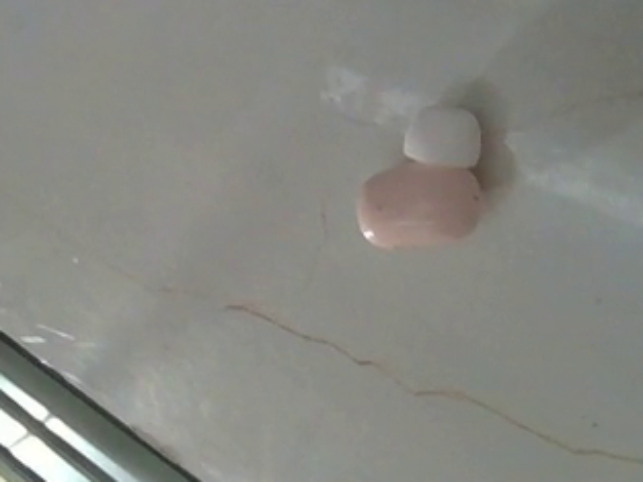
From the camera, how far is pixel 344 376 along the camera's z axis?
0.18 metres

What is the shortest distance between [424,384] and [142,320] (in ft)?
0.26

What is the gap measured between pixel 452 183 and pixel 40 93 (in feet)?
0.36

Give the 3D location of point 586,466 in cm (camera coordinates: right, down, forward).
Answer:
(4.7, 4.1, 15.4)

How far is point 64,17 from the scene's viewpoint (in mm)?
179

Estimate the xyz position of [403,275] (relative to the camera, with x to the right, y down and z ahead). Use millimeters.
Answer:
(15, 7, 158)

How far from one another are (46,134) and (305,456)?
0.338ft

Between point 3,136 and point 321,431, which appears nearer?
point 321,431

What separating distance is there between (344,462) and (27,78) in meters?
0.12

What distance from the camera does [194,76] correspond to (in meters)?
0.17

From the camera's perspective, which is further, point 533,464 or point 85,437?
point 85,437

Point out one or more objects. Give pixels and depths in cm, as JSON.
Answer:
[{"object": "aluminium rail", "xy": [66, 427], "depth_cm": 25.6}]

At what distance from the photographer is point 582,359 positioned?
0.14m

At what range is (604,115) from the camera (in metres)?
0.13

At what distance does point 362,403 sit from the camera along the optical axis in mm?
178

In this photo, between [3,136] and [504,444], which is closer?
[504,444]

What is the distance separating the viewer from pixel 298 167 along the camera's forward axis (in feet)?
0.53

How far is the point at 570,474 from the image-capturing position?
0.16 m
